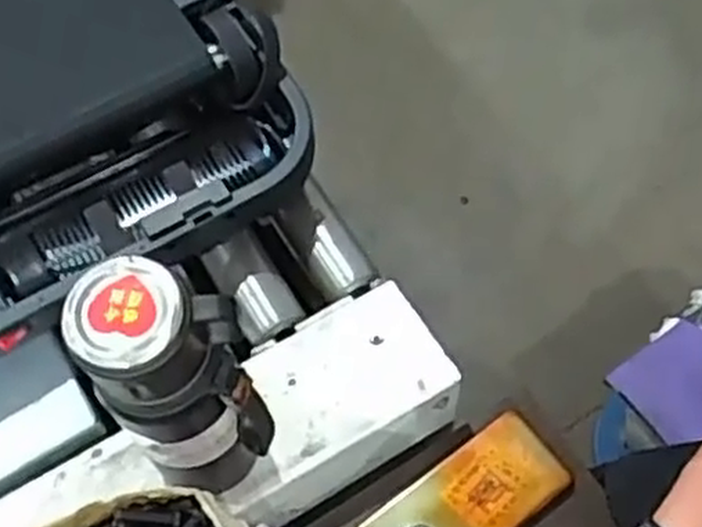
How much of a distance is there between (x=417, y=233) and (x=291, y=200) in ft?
2.82

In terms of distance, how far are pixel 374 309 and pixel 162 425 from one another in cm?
23.9

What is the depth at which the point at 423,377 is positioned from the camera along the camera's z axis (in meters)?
0.69

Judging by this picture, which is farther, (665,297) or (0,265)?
(665,297)

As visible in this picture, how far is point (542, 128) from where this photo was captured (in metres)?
1.64

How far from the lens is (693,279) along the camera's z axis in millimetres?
1579

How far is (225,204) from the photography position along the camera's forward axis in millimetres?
697

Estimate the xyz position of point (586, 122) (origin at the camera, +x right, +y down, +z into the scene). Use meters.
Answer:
(0.422, -0.251, 1.634)

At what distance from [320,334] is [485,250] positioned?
0.91 metres

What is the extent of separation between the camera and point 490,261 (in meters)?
1.57

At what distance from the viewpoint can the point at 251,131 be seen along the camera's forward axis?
790 mm

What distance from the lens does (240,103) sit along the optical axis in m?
0.79

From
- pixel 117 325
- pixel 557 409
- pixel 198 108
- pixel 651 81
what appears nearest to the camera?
pixel 117 325

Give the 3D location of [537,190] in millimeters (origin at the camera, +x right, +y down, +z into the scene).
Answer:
(331, -128, 1611)

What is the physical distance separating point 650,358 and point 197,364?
78.4 cm

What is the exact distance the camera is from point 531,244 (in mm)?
1586

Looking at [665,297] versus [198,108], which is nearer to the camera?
[198,108]

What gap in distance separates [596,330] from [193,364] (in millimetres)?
1143

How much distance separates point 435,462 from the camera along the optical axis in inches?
28.18

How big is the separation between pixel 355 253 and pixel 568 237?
3.057 feet

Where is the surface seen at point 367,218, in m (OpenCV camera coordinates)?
(0.030, -0.079, 1.625)

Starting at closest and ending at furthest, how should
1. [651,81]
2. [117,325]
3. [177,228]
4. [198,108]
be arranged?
1. [117,325]
2. [177,228]
3. [198,108]
4. [651,81]

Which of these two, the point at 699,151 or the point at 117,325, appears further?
the point at 699,151
